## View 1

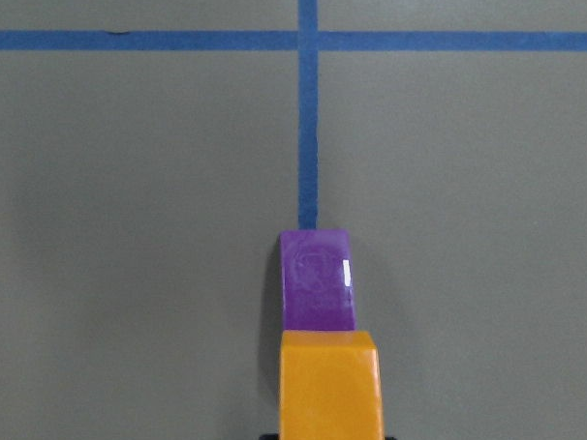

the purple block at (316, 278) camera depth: 7.7in
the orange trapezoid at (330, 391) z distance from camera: 5.6in
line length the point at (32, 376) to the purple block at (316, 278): 6.0in
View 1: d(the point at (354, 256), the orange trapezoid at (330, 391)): 3.7in
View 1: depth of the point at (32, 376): 8.8in
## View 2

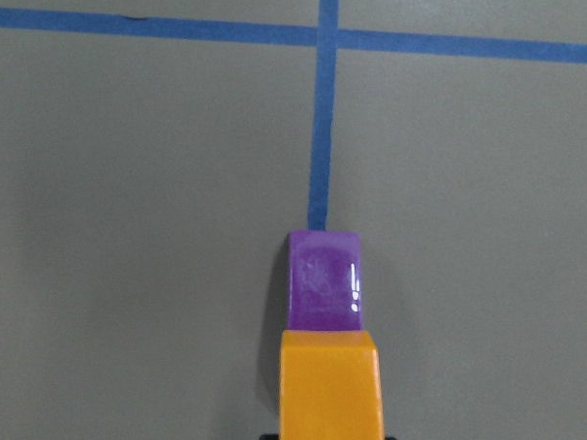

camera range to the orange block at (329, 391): 5.6in
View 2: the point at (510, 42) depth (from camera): 8.9in
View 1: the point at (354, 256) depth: 8.9in
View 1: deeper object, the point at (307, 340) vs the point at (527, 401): the point at (527, 401)
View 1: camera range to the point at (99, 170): 8.8in
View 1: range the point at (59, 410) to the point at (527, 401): 9.2in
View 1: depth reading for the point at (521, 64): 9.0in
